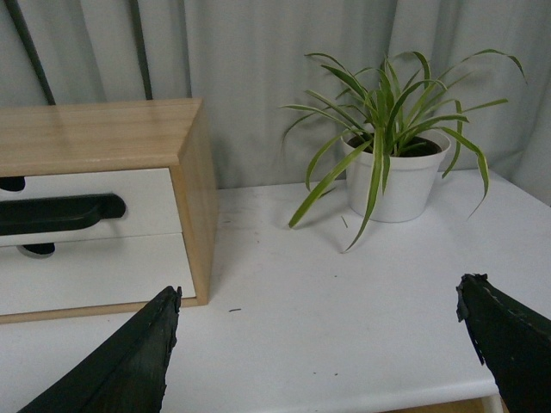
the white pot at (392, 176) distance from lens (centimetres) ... 55.8
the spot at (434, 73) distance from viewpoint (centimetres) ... 64.6
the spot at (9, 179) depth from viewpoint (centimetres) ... 34.5
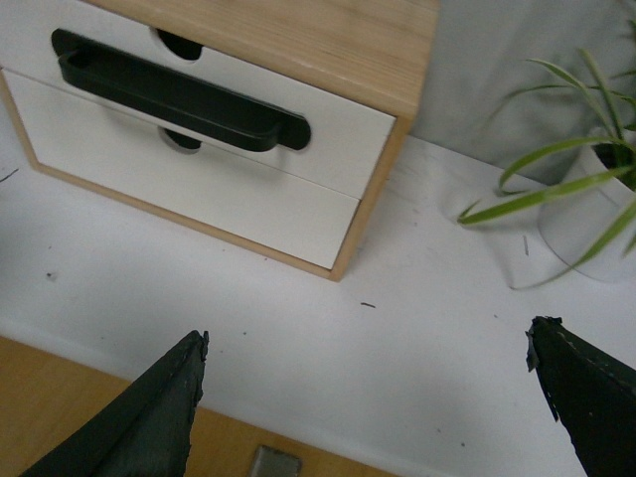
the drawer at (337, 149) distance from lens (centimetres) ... 30.0
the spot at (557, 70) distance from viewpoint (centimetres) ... 49.9
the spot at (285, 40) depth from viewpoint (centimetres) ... 28.0
